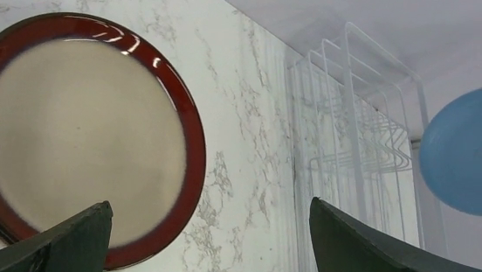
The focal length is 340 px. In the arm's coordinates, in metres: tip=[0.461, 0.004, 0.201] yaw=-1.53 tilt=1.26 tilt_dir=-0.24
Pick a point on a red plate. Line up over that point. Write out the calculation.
Red plate: at (36, 31)
Where the gripper would land: (67, 234)
Offset right in the image ~ -0.056 m
Offset up in the image ~ 0.138 m
Image right, in the arm's axes = (cos(yaw), sin(yaw)) = (cos(-1.53), sin(-1.53)) = (0.041, -0.999)
Image up, in the arm's axes = (-sin(yaw), cos(yaw)) = (0.999, 0.041)
Move = offset right * image right + offset up * image up = -0.056 * (0.041, -0.999) + 0.138 * (0.999, 0.041) = (0.136, 0.062) m
Target = tip + move = (0.461, 0.004) + (0.136, 0.062) = (0.597, 0.066) m
Length of the move = sqrt(0.136**2 + 0.062**2) = 0.149 m
Lined up to begin with (within 0.02 m)? 0.149 >= 0.02, so no
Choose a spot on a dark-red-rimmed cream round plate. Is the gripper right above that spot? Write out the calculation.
Dark-red-rimmed cream round plate: at (74, 116)
Where the gripper would land: (67, 234)
Offset right in the image ~ -0.016 m (measured parallel to the ground, though from here the point appears right of the landing spot)
Offset up in the image ~ 0.090 m
Image right, in the arm's axes = (cos(yaw), sin(yaw)) = (cos(-1.53), sin(-1.53)) = (0.041, -0.999)
Image up, in the arm's axes = (-sin(yaw), cos(yaw)) = (0.999, 0.041)
Move = offset right * image right + offset up * image up = -0.016 * (0.041, -0.999) + 0.090 * (0.999, 0.041) = (0.089, 0.020) m
Target = tip + move = (0.461, 0.004) + (0.089, 0.020) = (0.550, 0.024) m
Length of the move = sqrt(0.089**2 + 0.020**2) = 0.091 m
Lined up (within 0.02 m)? 0.091 >= 0.02, so no
